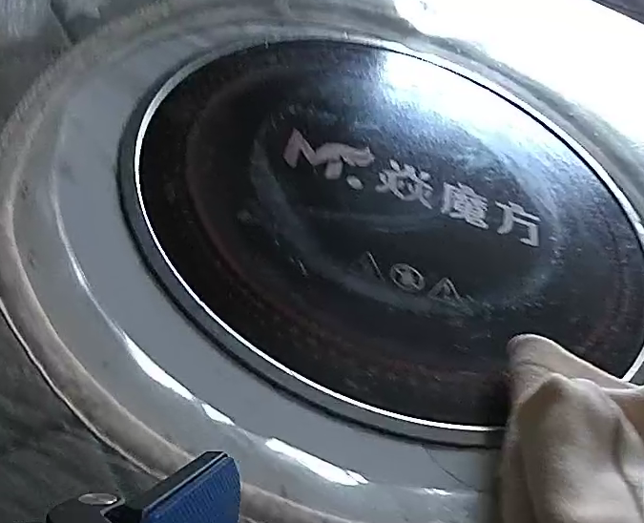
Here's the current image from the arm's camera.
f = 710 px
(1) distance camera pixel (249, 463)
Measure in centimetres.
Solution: Estimated at 18.3 cm.
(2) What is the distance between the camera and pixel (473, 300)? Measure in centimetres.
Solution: The depth is 25.3 cm.
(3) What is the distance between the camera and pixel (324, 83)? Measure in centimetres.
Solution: About 32.4 cm.
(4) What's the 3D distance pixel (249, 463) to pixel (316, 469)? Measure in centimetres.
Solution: I get 1.9 cm.
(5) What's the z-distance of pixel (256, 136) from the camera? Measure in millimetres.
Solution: I'd estimate 282 mm.
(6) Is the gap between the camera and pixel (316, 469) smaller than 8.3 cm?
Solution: No.
